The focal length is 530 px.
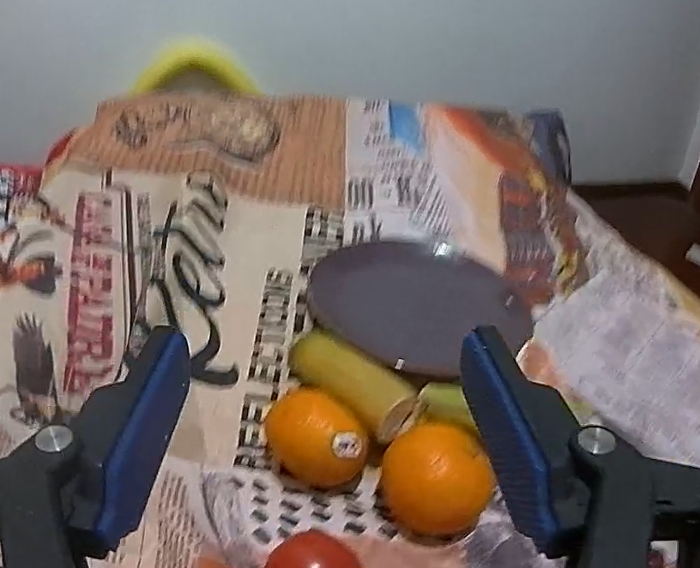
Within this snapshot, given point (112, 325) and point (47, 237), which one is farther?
point (47, 237)

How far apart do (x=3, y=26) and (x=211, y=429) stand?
1.346m

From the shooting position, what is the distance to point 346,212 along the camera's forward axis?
1.892 feet

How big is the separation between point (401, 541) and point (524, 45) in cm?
161.3

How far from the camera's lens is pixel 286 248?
50.8cm

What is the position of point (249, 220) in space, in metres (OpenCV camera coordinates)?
(-0.103, -0.064, 0.530)

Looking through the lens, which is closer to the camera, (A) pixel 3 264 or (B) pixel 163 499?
(B) pixel 163 499

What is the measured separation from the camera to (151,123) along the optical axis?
59.7 cm

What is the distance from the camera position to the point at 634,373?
1.327 feet

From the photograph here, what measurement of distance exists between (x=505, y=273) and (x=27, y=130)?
4.504 feet

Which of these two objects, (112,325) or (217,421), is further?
(112,325)

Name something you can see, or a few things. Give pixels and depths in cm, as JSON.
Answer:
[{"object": "dark purple plate", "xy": [416, 312], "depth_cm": 44.6}]

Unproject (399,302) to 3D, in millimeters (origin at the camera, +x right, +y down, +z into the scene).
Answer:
(42, 17, 454)

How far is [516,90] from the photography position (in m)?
1.596

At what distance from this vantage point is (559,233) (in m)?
0.584

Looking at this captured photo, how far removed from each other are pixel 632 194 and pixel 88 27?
7.057 ft

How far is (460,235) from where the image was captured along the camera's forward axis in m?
0.548

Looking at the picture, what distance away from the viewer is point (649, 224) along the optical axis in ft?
6.158
